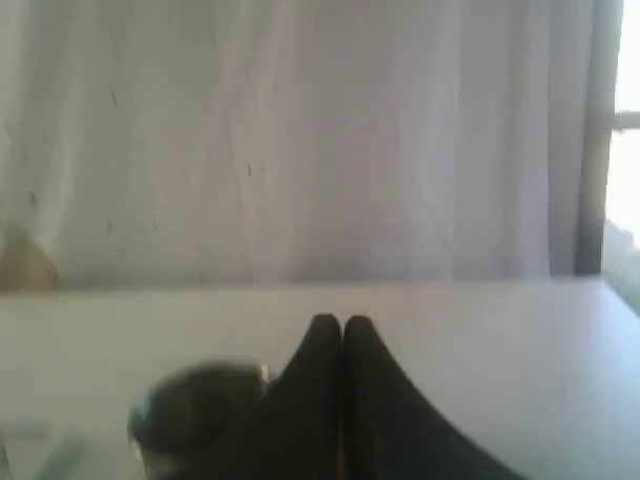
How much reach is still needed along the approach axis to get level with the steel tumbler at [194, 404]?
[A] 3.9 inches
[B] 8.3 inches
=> B
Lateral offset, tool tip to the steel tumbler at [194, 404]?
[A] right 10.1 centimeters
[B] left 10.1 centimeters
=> B
